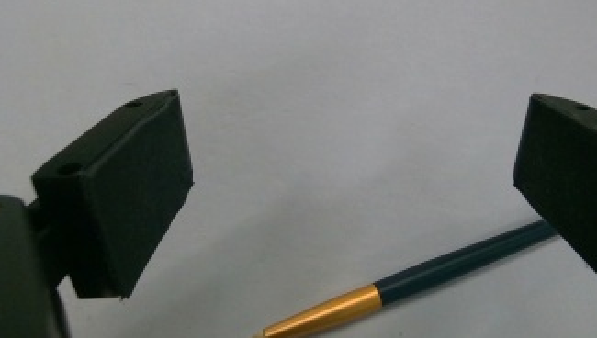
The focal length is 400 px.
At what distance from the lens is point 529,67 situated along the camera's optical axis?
6.65 inches

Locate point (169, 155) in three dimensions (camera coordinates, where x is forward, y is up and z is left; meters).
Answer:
(0.091, 0.003, 0.028)

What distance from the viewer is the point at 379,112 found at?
15.7 cm

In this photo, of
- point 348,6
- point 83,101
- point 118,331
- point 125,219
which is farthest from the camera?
point 348,6

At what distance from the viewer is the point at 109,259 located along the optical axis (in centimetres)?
7.3

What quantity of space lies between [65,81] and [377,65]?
125 mm

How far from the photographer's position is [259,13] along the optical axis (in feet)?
0.591

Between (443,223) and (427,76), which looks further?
(427,76)

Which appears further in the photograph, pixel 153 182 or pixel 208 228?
pixel 208 228

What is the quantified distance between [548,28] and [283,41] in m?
0.127

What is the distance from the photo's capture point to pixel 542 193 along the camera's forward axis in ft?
0.286

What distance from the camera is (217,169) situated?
0.145 metres

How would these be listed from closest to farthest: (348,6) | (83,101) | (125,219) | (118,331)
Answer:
(125,219) → (118,331) → (83,101) → (348,6)

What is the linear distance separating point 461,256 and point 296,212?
58mm

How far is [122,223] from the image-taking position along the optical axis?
75 mm

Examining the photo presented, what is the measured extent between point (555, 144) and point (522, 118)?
85 millimetres

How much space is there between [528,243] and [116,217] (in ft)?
0.420

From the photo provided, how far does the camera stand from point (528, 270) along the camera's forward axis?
13.0 centimetres

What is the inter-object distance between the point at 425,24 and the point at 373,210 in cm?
9.7

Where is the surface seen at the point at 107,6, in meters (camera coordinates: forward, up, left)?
(0.180, 0.072, 0.084)

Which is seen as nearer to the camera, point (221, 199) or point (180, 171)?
point (180, 171)

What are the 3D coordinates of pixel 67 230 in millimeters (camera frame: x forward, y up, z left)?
(70, -10, 39)

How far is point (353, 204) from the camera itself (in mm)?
140
